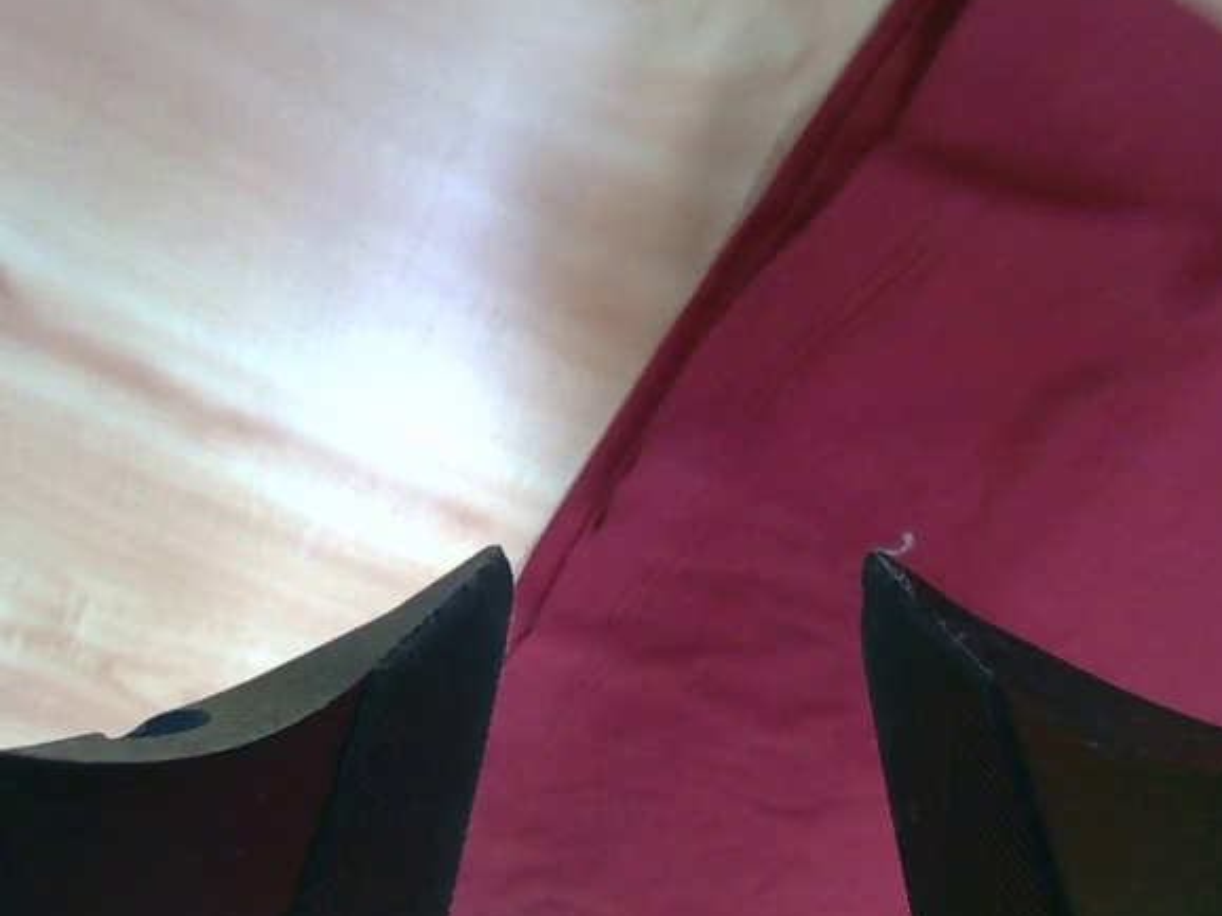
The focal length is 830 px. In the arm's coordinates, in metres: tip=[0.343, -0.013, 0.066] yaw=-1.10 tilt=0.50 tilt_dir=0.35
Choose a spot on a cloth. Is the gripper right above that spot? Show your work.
Cloth: pixel (1024, 319)
Where the gripper would land: (671, 468)
Error right in the image ≈ 0.080 m
Error up in the image ≈ 0.037 m
Image right, in the arm's axes = (cos(yaw), sin(yaw)) = (cos(-1.10), sin(-1.10)) = (0.454, -0.891)
Image up, in the arm's axes = (-sin(yaw), cos(yaw)) = (0.891, 0.454)
Move = error right * image right + error up * image up = 0.080 * (0.454, -0.891) + 0.037 * (0.891, 0.454) = (0.069, -0.054) m
New position = tip + move = (0.343, -0.013) + (0.069, -0.054) = (0.412, -0.067) m
Distance to move = sqrt(0.069^2 + (-0.054)^2) = 0.088 m
Lined up (within 0.02 m)? 0.088 >= 0.02, so no
